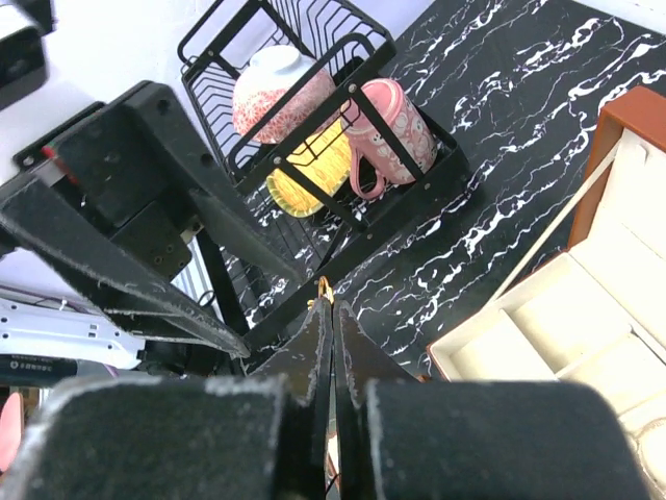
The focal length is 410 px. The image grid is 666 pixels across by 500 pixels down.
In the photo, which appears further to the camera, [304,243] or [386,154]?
[304,243]

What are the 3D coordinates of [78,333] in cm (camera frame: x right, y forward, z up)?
(-32.3, 50.4, -9.9)

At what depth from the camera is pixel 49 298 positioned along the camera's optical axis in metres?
0.800

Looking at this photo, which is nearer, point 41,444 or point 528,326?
point 41,444

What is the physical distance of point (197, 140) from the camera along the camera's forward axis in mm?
208

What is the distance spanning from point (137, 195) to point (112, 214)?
16 mm

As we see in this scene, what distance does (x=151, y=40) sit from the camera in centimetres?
60.2

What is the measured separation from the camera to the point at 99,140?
18.8 cm

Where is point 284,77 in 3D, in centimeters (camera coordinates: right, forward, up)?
(-4.8, 37.3, 16.3)

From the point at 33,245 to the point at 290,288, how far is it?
1.592ft

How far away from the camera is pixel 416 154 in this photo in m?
0.517

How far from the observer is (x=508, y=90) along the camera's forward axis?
55.4 cm

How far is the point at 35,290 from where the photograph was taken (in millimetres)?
778

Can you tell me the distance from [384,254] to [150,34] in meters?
0.472

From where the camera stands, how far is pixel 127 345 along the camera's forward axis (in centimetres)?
53.8

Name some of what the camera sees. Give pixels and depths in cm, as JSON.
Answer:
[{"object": "pink cup", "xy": [409, 127], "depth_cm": 48.7}, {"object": "bowl", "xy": [276, 89], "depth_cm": 37.2}]

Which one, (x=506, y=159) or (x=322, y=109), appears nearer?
(x=322, y=109)

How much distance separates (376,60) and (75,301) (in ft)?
2.601
